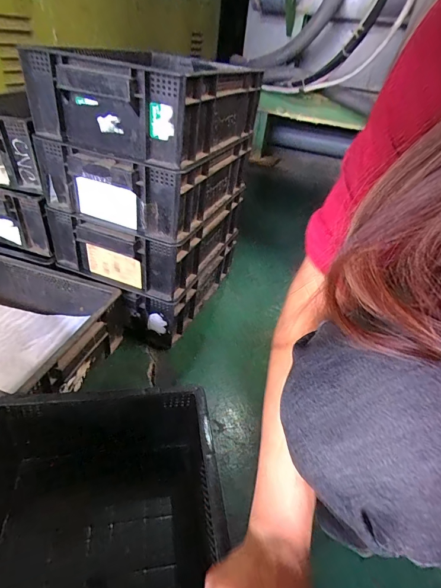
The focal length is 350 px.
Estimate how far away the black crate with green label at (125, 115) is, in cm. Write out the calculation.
Endpoints: (25, 89), (254, 121)
Real size ≈ 37.6 cm
Size in the image = √((254 − 25)² + (121 − 89)²) = 231 px
Distance = focal length × real size / size in the image = 350 × 37.6 / 231 = 57.0 cm
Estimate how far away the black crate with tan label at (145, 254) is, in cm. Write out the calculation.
Endpoints: (55, 259), (235, 238)
Real size ≈ 35.5 cm
Size in the image = √((235 − 55)² + (259 − 238)²) = 181 px
Distance = focal length × real size / size in the image = 350 × 35.5 / 181 = 68.6 cm
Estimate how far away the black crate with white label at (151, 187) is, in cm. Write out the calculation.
Endpoints: (42, 184), (244, 182)
Real size ≈ 36.0 cm
Size in the image = √((244 − 42)² + (184 − 182)²) = 202 px
Distance = focal length × real size / size in the image = 350 × 36.0 / 202 = 62.4 cm
